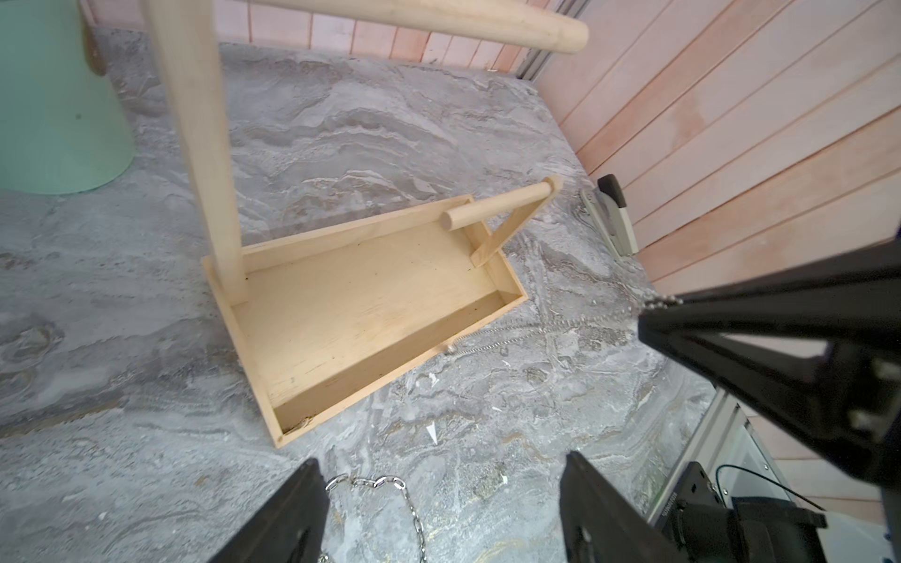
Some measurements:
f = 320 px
The tall dowel at <179, 20> lies to the gripper's left.
The camera sees the tall dowel at <179, 20> at a depth of 9.3 cm.
From the wrist cam's viewpoint, getting the tool on the tall dowel at <179, 20> means going up.
